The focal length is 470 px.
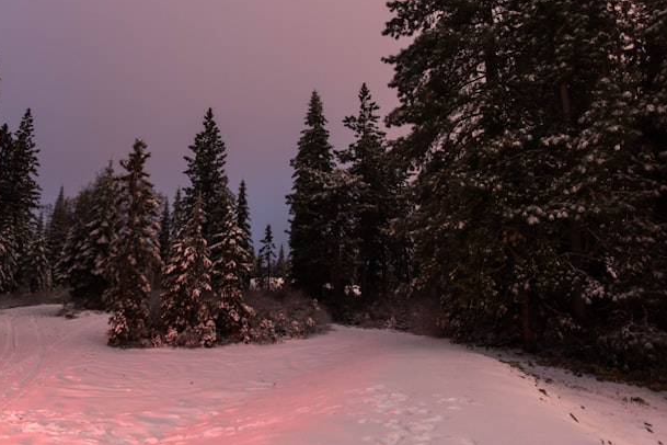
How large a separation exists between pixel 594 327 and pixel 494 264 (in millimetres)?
3378

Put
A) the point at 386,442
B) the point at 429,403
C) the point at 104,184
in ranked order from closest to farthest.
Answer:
the point at 386,442
the point at 429,403
the point at 104,184

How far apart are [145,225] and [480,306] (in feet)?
51.3

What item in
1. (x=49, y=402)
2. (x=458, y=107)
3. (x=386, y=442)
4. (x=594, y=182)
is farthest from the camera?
(x=458, y=107)

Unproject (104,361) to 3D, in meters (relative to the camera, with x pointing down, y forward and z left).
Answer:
(5.42, 17.48, 8.99)

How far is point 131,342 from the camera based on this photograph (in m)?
21.1

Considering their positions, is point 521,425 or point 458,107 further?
point 458,107

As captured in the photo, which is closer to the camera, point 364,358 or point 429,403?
point 429,403

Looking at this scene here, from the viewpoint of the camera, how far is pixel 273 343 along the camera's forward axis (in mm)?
23197

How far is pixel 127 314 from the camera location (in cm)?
2146

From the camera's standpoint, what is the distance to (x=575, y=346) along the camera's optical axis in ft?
52.3

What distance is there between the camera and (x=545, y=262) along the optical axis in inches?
604

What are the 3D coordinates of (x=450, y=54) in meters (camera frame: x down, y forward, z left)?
(-6.24, 17.98, -4.18)

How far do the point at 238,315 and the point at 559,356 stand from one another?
1359 cm

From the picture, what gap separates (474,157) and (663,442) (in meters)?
9.94

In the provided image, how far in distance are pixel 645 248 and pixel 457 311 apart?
19.7 ft

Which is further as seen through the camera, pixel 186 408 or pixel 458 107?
pixel 458 107

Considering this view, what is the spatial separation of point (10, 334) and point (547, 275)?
24.7 m

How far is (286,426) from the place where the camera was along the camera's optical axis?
288 inches

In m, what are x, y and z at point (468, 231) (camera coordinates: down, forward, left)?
(0.27, 16.64, -4.34)

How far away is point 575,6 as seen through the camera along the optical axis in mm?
15607

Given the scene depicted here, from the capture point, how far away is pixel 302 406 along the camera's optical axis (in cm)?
915

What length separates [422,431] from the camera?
21.7 feet
